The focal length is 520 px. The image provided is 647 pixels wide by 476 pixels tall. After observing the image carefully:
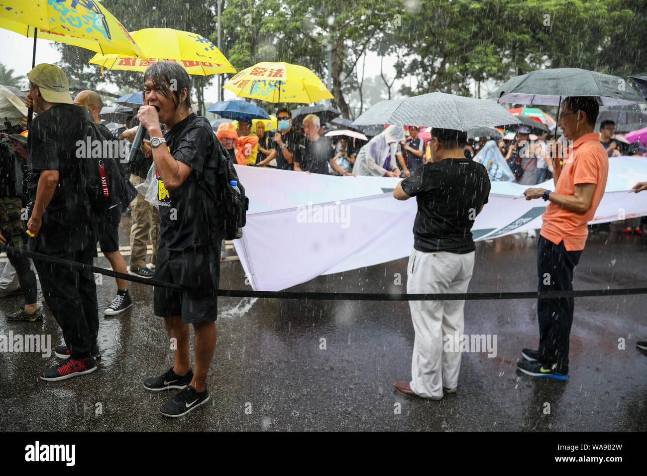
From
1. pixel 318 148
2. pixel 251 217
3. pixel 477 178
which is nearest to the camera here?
pixel 477 178

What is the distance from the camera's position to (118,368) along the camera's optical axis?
3.97m

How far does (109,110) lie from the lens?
14.5 metres

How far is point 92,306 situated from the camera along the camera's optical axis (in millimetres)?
3934

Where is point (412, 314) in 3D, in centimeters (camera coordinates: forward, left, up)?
(361, -61, -53)

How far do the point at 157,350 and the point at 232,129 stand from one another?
3.34 metres

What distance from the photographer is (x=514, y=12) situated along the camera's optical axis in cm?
2038

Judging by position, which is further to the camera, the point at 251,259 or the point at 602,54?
the point at 602,54

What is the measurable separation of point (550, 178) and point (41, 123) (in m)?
8.72

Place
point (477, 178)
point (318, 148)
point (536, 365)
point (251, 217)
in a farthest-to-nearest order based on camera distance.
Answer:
point (318, 148) > point (251, 217) > point (536, 365) > point (477, 178)

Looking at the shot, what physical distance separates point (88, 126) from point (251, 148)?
438 cm

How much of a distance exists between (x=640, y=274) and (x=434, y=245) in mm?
5369

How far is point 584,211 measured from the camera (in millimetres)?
3648

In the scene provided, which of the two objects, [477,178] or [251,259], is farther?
[251,259]

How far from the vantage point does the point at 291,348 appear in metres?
4.46

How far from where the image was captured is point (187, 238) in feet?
9.91

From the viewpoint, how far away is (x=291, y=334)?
15.7 feet

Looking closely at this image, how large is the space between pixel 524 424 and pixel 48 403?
10.2 ft

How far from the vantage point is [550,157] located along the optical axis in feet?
14.7

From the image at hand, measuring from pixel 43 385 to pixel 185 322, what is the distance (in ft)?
4.58

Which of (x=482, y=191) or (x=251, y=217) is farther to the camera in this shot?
(x=251, y=217)

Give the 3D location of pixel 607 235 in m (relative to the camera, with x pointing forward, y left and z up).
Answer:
(10.54, -5.73, 0.06)

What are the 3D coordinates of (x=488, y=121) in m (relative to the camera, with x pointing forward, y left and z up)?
(3.38, -1.07, 0.75)
